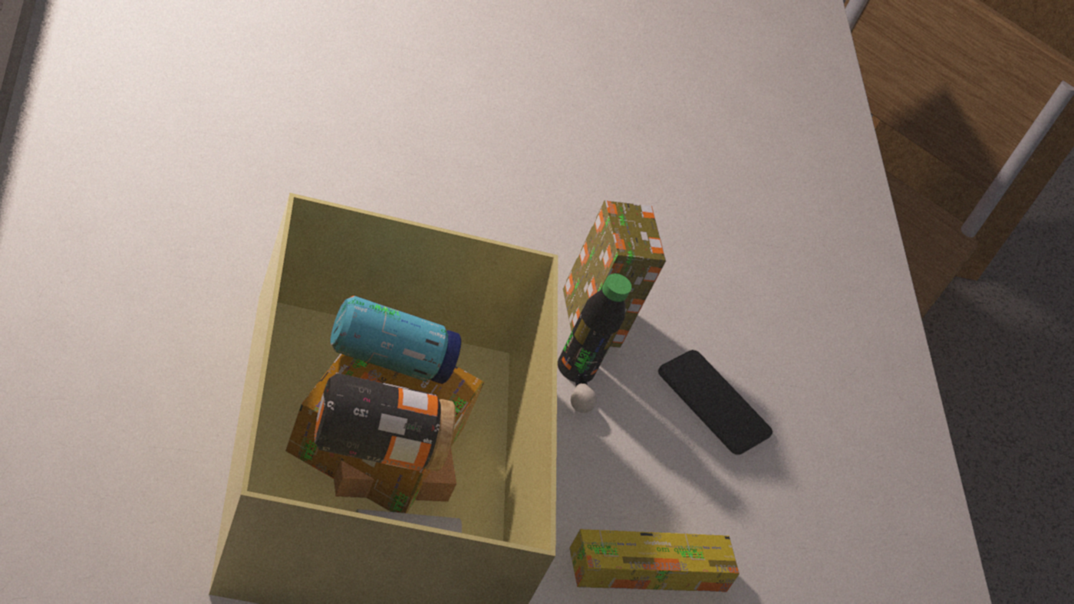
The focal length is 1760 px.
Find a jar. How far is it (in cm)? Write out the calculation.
Location: (384, 423)
Edges: (319, 409), (452, 437)
Apparent span = √((452 − 319)² + (437 − 409)²) = 136 px
Real span ≈ 13.4 cm
Depth = focal length × real span / apparent span = 1760 × 13.4 / 136 = 173.4 cm
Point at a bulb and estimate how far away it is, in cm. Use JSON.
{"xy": [583, 395], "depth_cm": 199.9}
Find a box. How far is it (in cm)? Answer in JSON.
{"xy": [617, 252], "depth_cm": 198.2}
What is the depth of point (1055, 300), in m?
3.88
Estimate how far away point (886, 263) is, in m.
2.37
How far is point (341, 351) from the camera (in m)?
1.81
